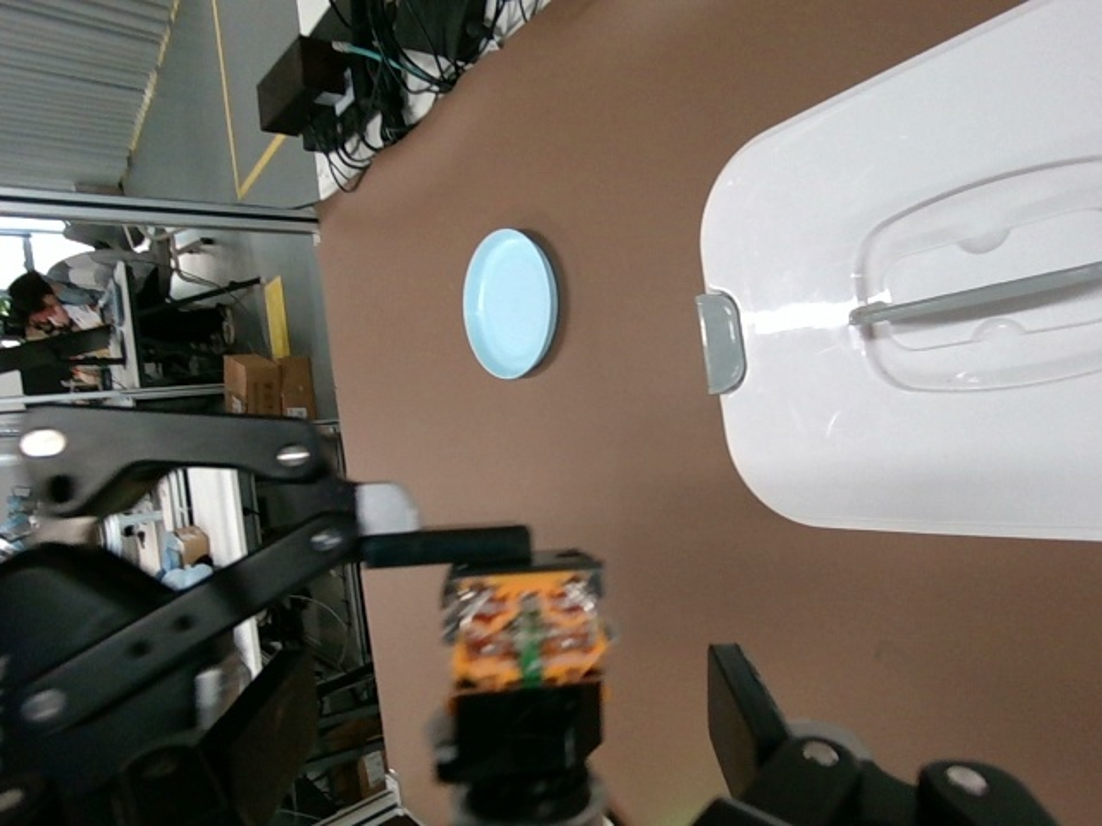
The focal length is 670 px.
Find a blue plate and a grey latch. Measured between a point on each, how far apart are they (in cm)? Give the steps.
Blue plate: at (510, 293), depth ≈ 83.9 cm
Grey latch: at (720, 334), depth ≈ 42.4 cm
Offset in the image plane ≈ 19.1 cm
Depth offset = 83.9 − 42.4 = 41.5 cm
Distance = √(offset in the image plane² + depth offset²) = √(19.1² + 41.5²) = 45.7 cm
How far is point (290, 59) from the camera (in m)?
1.056
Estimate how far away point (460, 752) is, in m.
0.143
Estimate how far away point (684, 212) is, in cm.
63.0
